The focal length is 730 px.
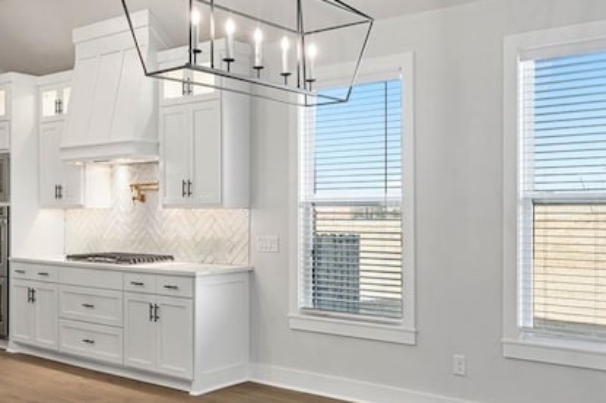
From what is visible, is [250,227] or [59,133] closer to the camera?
[250,227]

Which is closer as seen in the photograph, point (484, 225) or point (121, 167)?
point (484, 225)

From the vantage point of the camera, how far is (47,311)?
20.4 ft

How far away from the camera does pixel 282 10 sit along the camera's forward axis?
534cm

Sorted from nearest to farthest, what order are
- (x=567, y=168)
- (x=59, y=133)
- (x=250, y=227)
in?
(x=567, y=168), (x=250, y=227), (x=59, y=133)

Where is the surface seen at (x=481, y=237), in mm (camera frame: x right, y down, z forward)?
(1086, 221, 4555)

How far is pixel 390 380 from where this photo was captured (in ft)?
16.1

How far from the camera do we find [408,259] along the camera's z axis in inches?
190

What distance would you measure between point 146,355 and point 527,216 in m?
2.89

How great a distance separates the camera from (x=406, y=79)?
4.87 meters

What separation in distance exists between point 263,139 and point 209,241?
98 centimetres

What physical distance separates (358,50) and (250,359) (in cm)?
244

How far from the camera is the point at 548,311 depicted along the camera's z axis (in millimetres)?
4375

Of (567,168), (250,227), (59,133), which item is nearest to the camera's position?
(567,168)

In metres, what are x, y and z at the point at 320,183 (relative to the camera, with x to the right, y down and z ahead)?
(0.12, -0.13, 5.35)

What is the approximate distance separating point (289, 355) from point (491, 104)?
2285 millimetres

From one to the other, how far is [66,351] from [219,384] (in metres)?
1.56

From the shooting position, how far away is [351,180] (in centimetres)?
520

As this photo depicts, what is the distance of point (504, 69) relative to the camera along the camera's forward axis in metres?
4.47

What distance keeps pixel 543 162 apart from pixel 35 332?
4437mm

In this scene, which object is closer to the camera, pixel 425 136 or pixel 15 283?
pixel 425 136

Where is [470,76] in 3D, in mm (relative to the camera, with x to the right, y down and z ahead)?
(1027, -763, 4618)

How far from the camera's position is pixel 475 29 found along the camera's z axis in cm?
460
